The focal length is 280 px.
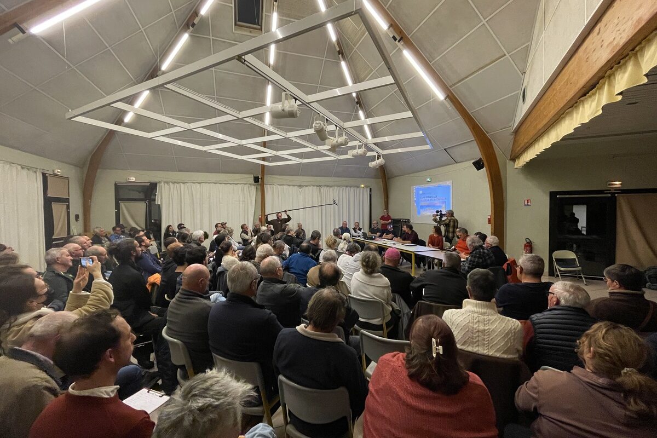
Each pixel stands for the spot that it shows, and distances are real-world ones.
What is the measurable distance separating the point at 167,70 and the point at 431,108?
620cm

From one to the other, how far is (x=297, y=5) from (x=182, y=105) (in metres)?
3.66

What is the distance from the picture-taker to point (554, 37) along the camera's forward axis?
2959 millimetres

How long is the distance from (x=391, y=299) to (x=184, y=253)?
226cm

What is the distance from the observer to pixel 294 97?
3590mm

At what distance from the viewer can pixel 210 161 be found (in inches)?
360

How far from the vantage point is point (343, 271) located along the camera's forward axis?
393cm

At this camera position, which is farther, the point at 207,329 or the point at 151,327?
the point at 151,327

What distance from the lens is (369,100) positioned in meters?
7.93

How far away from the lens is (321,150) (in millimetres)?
6387

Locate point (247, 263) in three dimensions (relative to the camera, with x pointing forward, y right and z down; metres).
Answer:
(2.01, -0.58, 0.32)

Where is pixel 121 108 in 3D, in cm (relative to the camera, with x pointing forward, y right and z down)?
(372, -272, -146)

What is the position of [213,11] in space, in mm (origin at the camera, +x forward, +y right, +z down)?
(5852, -2385, -4289)

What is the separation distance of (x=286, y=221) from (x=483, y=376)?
8.60 metres

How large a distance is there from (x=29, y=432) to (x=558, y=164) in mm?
8067

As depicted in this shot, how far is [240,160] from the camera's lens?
9492 mm

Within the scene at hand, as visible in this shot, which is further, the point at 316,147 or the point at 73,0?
the point at 316,147

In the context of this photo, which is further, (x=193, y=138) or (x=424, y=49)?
(x=193, y=138)

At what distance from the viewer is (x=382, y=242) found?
795 centimetres

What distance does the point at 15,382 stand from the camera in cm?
104

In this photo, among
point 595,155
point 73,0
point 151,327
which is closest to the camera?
point 151,327

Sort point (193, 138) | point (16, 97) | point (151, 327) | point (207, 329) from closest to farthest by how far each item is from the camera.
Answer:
point (207, 329), point (151, 327), point (16, 97), point (193, 138)

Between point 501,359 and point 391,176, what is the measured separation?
404 inches
